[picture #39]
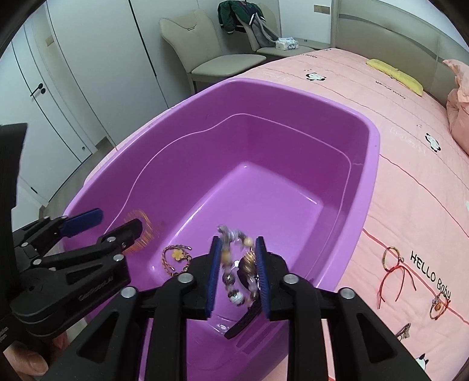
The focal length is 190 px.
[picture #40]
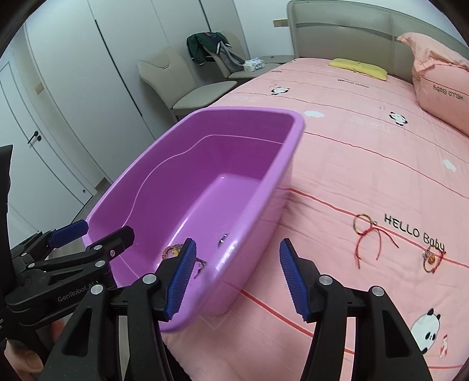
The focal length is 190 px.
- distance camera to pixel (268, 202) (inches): 7.2
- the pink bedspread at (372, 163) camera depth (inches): 15.7
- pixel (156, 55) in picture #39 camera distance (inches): 37.7
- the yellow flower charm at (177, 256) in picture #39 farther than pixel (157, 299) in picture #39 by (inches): 9.0
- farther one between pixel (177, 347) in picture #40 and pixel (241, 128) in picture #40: pixel (241, 128) in picture #40
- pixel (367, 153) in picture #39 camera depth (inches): 5.7
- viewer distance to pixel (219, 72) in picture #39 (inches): 35.7
